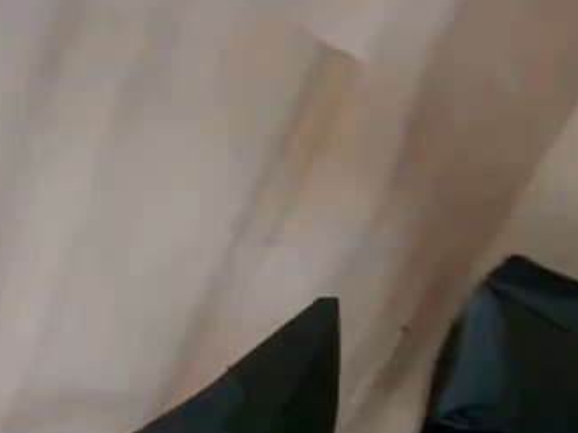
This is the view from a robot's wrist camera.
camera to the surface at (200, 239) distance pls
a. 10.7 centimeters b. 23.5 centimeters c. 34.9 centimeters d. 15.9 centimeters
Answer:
d
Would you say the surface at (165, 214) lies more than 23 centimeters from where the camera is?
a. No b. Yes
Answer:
a
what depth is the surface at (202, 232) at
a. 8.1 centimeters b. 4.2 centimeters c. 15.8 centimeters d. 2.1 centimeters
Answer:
c
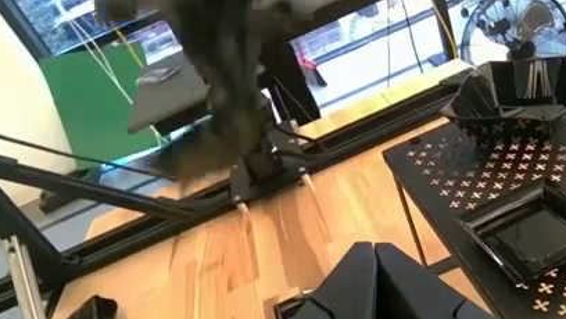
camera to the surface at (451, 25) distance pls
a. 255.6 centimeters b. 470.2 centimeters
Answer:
a
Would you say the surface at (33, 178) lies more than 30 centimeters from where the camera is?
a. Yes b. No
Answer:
a
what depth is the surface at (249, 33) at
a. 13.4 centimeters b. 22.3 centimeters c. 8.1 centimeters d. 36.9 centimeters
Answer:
d
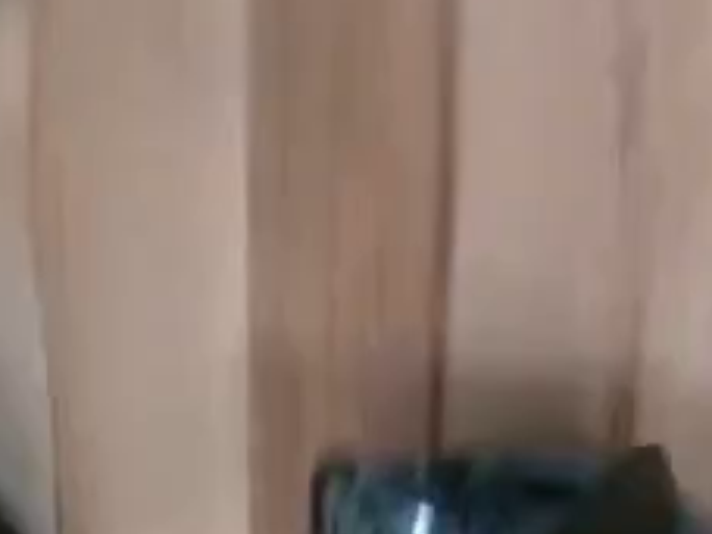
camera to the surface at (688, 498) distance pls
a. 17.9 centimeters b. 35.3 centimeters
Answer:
a
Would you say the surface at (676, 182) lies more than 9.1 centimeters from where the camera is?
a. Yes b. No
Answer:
a
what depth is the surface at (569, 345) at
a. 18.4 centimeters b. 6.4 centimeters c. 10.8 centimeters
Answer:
a
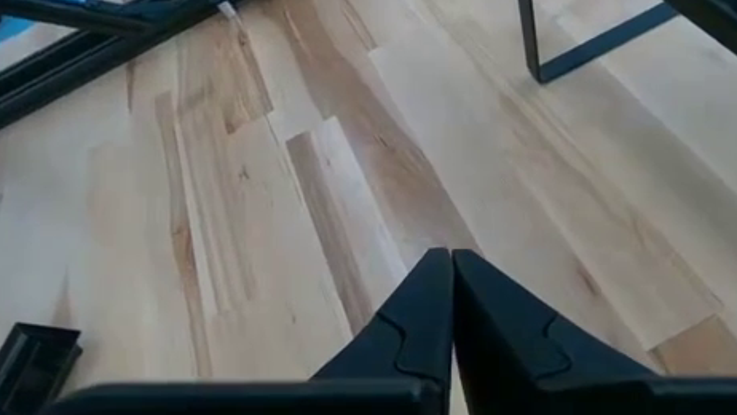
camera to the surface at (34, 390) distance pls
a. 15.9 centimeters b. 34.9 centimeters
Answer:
b
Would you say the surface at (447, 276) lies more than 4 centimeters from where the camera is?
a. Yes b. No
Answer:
a
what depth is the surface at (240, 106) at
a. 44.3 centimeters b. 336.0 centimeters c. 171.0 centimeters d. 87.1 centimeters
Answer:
a
